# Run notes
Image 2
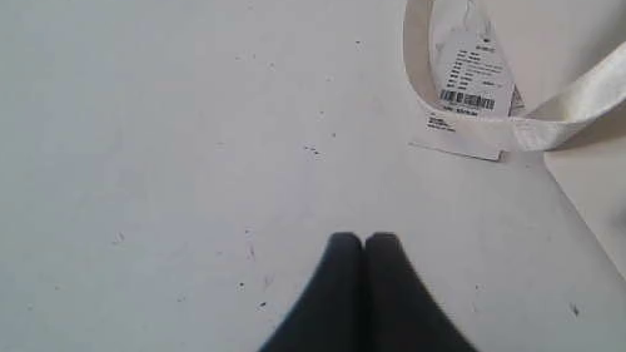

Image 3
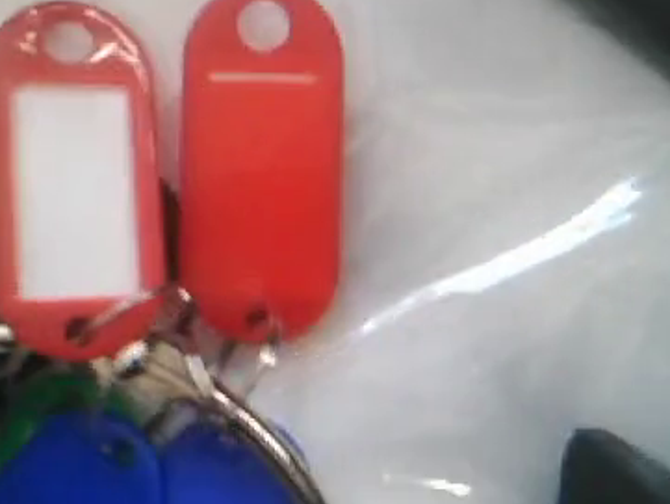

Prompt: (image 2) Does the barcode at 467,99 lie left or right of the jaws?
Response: right

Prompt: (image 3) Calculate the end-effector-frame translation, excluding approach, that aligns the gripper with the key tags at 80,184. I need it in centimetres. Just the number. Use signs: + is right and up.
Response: -2.0, 4.2

